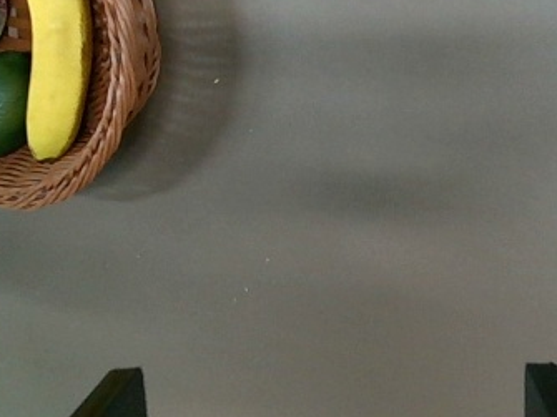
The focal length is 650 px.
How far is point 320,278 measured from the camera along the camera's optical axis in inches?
18.45

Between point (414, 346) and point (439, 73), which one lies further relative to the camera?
point (414, 346)

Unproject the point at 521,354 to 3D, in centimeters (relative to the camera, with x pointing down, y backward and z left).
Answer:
(9.7, -41.5, -16.0)

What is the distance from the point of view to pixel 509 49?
1.188 feet

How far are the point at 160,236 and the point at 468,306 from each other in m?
0.242

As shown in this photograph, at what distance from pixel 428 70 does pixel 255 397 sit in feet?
0.958

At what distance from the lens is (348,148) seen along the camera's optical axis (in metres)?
0.429

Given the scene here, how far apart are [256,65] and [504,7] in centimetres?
17.1

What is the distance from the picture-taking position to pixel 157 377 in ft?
1.864

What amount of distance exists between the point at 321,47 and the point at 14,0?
0.245 m

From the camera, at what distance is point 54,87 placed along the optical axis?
0.453m

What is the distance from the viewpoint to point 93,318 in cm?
58.1

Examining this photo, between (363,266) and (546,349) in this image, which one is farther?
(363,266)

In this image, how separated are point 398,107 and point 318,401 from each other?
23.5 cm

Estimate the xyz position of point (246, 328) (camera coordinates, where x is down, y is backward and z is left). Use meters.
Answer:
(0.090, -0.511, 0.022)

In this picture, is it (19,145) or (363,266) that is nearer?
(363,266)

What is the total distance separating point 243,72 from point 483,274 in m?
0.212

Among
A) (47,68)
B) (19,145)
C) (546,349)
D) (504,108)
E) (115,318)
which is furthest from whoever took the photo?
(115,318)

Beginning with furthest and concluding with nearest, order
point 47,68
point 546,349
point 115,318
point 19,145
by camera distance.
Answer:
1. point 115,318
2. point 19,145
3. point 47,68
4. point 546,349

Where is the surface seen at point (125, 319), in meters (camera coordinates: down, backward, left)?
(0.090, -0.565, 0.123)

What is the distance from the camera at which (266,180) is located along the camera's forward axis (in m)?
0.465

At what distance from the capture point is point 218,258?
504 mm

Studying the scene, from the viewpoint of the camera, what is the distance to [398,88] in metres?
0.401
